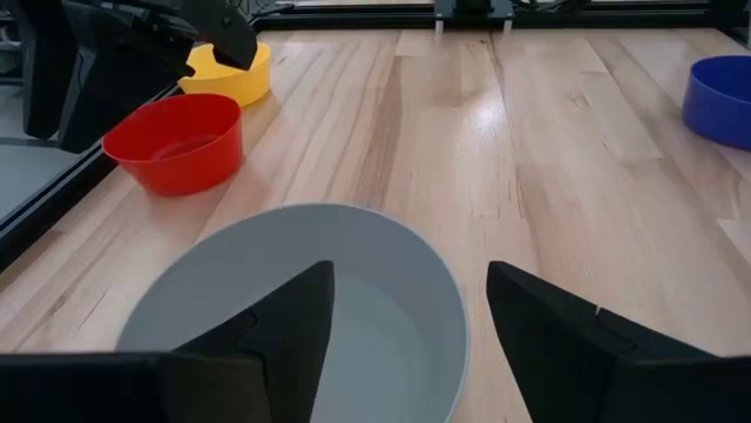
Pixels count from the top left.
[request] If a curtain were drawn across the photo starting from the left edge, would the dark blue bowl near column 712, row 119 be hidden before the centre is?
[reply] no
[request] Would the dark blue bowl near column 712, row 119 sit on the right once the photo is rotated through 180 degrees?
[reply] no
